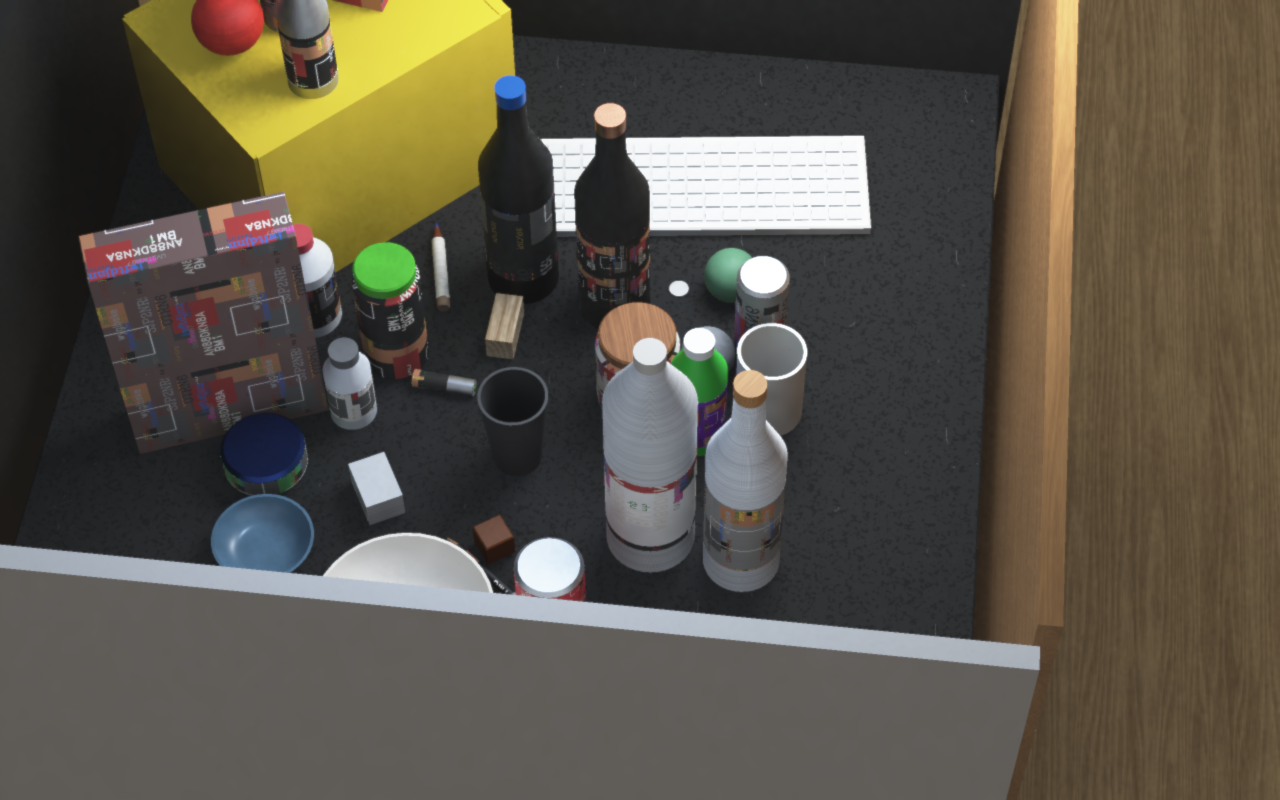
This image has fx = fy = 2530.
Q: I'm wondering how far the coin at (678, 288) is from the battery at (444, 382).
1. 0.2m
2. 0.3m
A: 2
Q: Estimate the distance from the camera to the coin at (678, 288).
1. 5.1m
2. 9.8m
3. 2.7m
A: 3
Q: what is distance between the bottle at (349, 385) and pixel (19, 790)
1. 4.0m
2. 2.0m
3. 0.5m
4. 1.0m
A: 3
Q: Would pixel (708, 387) be more than 1m from the camera in this shot?
1. Yes
2. No
A: 1
Q: Estimate the distance that separates pixel (292, 434) and pixel (432, 143).
1. 0.7m
2. 0.4m
3. 2.4m
4. 1.3m
A: 2
Q: Let me know the depth of the bottle at (349, 385).
1. 2.5m
2. 3.7m
A: 1
